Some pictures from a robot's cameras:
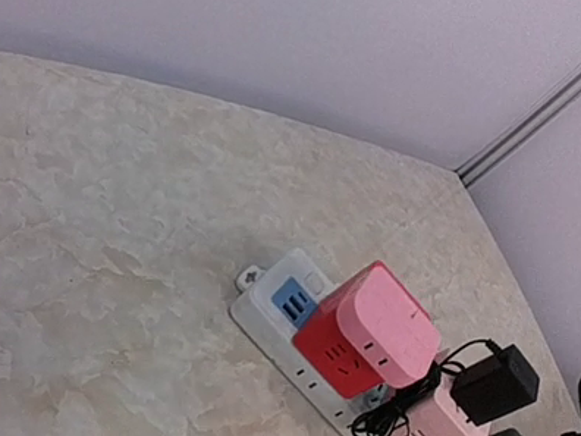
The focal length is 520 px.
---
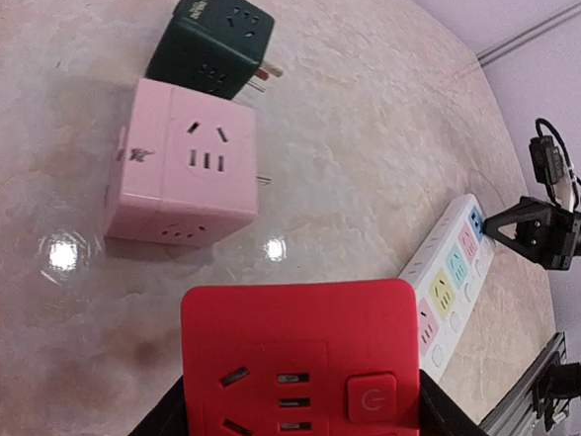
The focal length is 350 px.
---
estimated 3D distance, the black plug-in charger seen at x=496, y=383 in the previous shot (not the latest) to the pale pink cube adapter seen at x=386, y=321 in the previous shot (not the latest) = 8.9 cm
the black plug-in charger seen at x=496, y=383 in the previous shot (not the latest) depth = 31.0 cm
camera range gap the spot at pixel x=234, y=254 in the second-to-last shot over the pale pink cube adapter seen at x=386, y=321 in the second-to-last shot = 9.3 cm
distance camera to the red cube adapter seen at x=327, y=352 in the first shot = 33.3 cm
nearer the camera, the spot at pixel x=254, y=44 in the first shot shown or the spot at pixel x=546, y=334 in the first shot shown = the spot at pixel x=254, y=44 in the first shot shown
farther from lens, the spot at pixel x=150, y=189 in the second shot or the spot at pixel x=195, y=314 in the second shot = the spot at pixel x=150, y=189 in the second shot
